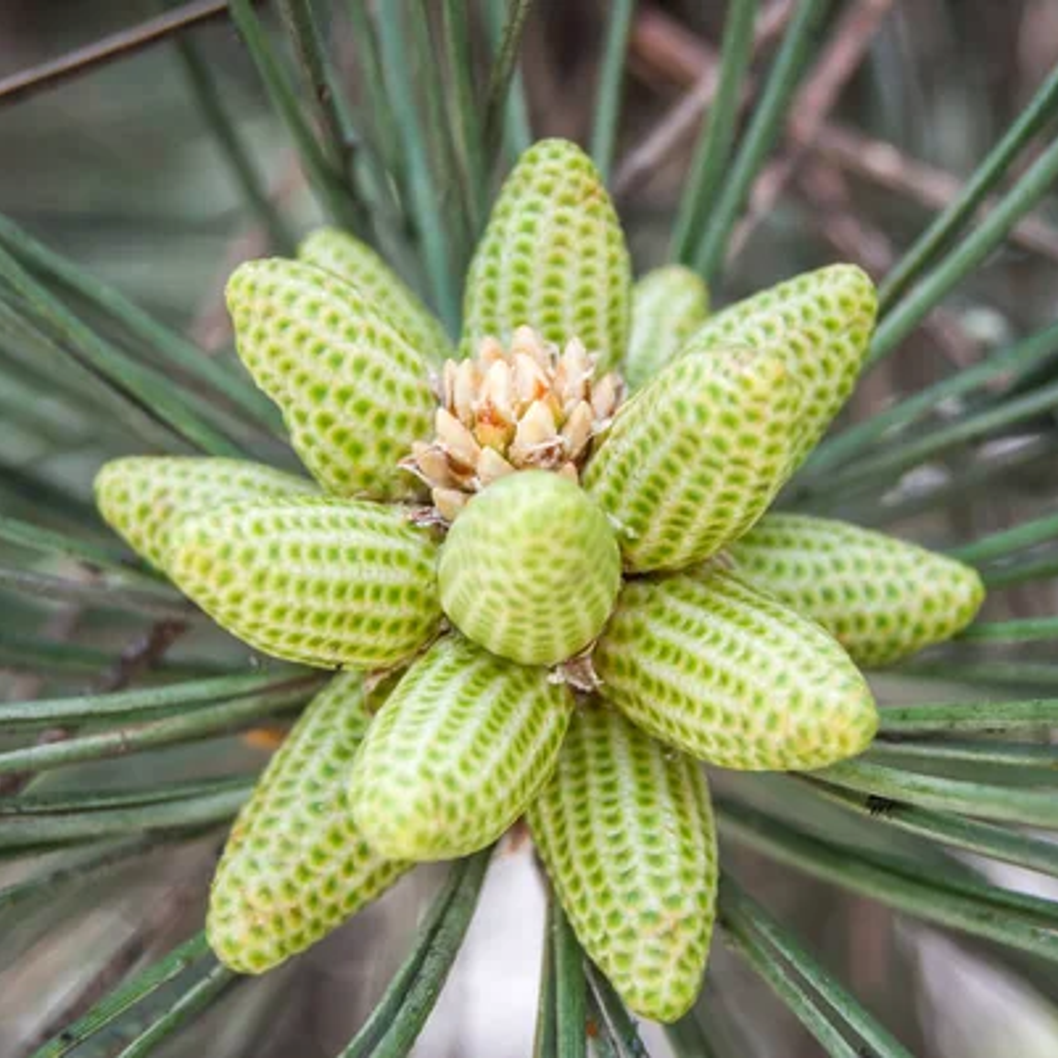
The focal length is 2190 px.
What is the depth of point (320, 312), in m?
0.135
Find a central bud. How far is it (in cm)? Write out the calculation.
Position in the image: (513, 418)
Opposite edges: (415, 473), (613, 373)
Span in pixels = sqrt((613 - 415)^2 + (473 - 373)^2) = 222 px
Real span ≈ 1.4 cm
Depth = focal length * real span / span in pixels = 2190 * 1.4 / 222 = 13.8 cm
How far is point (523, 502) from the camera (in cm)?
12.2
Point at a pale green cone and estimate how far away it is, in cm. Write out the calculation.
Position in the image: (631, 858)
Opposite edges: (594, 708), (671, 1019)
Span in pixels = sqrt((671 - 594)^2 + (1019 - 708)^2) = 320 px
Real span ≈ 1.9 cm
Depth = focal length * real span / span in pixels = 2190 * 1.9 / 320 = 13.0 cm
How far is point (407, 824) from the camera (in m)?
0.123
